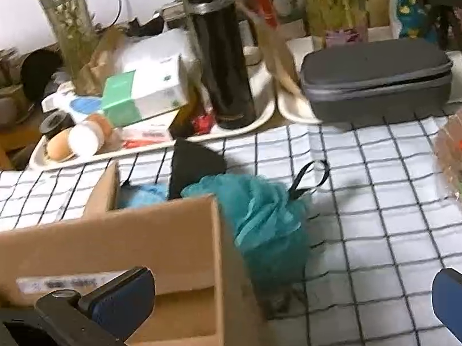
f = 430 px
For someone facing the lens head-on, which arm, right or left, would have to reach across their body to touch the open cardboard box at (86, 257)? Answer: left
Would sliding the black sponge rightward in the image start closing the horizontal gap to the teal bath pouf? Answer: yes
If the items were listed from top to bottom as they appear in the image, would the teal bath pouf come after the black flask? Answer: yes
